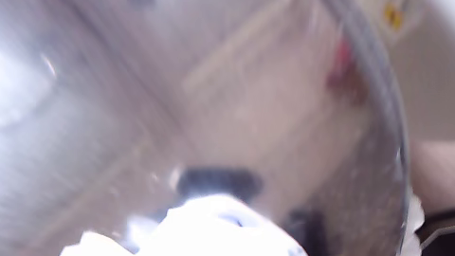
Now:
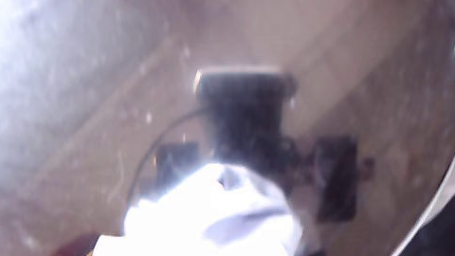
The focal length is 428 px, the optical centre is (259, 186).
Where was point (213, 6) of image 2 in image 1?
[189, 113]
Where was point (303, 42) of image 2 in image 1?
[267, 144]
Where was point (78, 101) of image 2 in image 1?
[59, 193]
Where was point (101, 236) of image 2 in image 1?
out of view
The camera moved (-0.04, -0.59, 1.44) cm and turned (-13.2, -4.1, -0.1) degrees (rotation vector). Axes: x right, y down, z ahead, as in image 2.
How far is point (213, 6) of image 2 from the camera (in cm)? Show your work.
Same point in image 1: (189, 113)
Lens distortion: small
Corrected for the turn = (189, 113) rotated by (13.2, 4.1, 0.1) degrees = (217, 6)
Shift in x = 217 - 213 = 4 px, too small to triangulate
Depth by eye ≈ 15.9 cm
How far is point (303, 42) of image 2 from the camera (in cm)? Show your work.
Same point in image 1: (267, 144)
Lens distortion: small
Corrected for the turn = (267, 144) rotated by (13.2, 4.1, 0.1) degrees = (299, 40)
Shift in x = 299 - 303 = -4 px, too small to triangulate
Depth by eye ≈ 16.2 cm
